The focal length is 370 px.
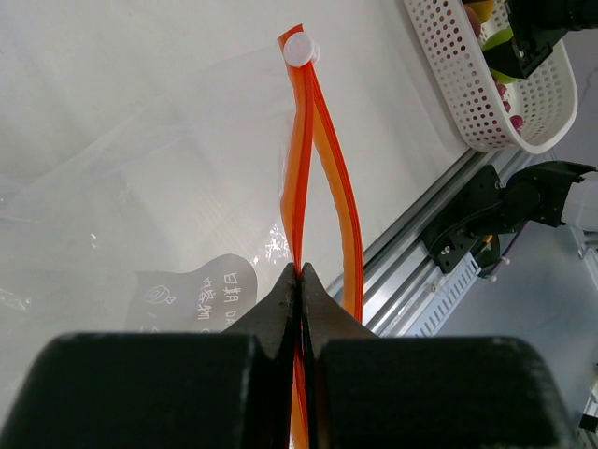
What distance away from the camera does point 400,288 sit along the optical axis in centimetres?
45.2

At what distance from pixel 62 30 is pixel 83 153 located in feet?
0.33

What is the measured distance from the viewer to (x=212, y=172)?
0.34 metres

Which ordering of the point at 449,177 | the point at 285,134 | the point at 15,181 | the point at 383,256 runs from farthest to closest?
1. the point at 449,177
2. the point at 383,256
3. the point at 285,134
4. the point at 15,181

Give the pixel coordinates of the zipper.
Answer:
(307, 168)

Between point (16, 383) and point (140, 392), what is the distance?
30.6cm

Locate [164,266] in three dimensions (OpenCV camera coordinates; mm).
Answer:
(-118, 33, 312)

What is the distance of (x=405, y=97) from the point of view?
1.594 feet

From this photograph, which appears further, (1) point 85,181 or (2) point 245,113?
(2) point 245,113

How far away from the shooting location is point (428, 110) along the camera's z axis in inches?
20.04

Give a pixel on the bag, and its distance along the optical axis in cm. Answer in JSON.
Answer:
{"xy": [139, 187], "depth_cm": 30.7}

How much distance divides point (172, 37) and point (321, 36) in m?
0.17

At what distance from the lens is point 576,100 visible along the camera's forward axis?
0.56 metres

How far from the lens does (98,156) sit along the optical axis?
0.29 metres

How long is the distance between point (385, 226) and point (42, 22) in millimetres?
381

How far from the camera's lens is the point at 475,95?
1.558ft

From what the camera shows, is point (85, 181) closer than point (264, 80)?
Yes

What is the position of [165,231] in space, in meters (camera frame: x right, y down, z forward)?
(-0.118, 0.003, 0.315)

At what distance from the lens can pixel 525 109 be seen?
2.016 ft
